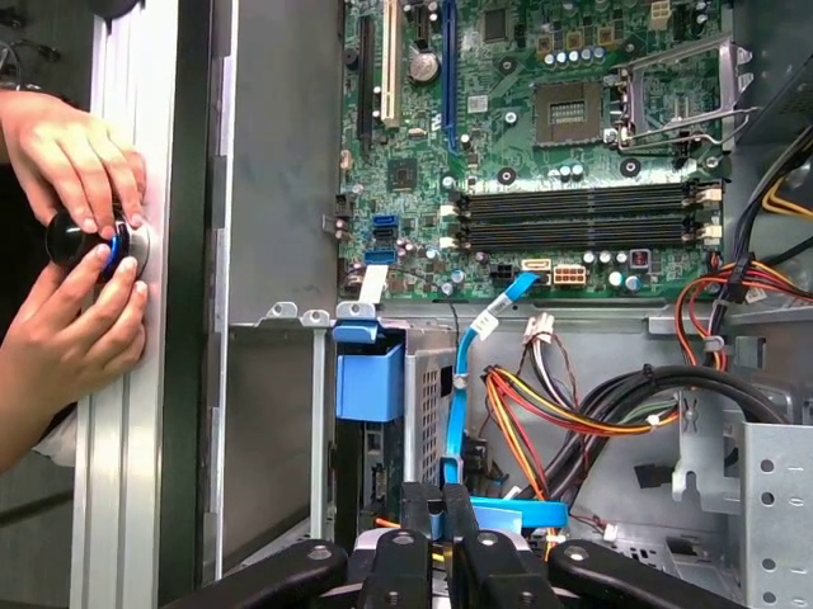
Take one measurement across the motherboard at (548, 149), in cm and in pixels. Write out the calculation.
True size ≈ 24.4 cm
Opposite edges: (342, 149), (723, 149)
Size in pixels = 723 - 342 = 381 px
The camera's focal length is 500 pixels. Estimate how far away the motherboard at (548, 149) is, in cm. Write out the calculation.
Depth = focal length × true size / size in pixels = 500 × 24.4 / 381 = 32.0 cm
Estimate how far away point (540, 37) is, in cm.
32.5
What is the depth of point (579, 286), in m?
0.309
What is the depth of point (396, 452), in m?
0.209
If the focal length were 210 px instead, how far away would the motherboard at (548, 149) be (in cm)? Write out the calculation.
Depth = focal length × true size / size in pixels = 210 × 24.4 / 381 = 13.4 cm
